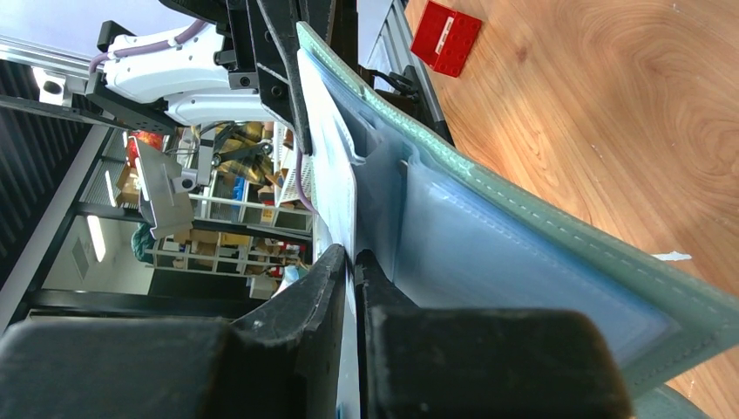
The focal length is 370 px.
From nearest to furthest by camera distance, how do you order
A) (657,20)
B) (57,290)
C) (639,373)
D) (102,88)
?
(639,373) → (657,20) → (102,88) → (57,290)

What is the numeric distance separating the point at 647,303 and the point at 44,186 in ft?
16.709

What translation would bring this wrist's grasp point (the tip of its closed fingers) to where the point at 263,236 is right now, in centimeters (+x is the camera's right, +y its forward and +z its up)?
(-114.4, 406.5, -30.6)

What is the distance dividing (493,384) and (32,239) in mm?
5011

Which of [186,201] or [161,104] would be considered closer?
[161,104]

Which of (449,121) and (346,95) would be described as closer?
(346,95)

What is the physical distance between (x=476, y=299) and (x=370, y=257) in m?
0.037

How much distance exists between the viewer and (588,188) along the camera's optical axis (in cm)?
24.9

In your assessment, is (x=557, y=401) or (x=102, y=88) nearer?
(x=557, y=401)

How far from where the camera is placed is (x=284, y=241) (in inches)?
167.74

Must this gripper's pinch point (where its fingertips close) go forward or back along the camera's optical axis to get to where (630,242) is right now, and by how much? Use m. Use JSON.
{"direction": "forward", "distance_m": 0.069}

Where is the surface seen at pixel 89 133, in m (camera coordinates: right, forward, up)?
(-3.218, 4.309, 0.852)

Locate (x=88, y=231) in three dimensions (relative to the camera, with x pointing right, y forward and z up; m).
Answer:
(-3.158, 4.217, -0.278)

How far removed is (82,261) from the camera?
13.427ft

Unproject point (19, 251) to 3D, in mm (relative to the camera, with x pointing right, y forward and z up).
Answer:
(-3352, 3585, -430)

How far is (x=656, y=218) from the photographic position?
0.679 ft

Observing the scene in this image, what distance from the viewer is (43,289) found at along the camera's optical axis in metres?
3.622

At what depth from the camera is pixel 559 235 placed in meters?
0.083

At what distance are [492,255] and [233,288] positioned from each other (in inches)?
211.90

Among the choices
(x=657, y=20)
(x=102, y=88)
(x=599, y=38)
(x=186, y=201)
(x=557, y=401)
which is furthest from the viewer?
(x=186, y=201)

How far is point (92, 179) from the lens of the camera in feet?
13.757

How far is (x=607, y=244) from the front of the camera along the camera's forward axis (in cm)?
7.6

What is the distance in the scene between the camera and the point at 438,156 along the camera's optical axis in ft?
0.342

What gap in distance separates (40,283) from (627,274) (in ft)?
15.964

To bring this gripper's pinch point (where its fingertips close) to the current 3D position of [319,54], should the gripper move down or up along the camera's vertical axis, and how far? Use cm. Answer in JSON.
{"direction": "up", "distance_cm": 7.3}

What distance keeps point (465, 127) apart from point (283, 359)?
38.6 cm

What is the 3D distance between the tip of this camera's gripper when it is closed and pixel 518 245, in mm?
72
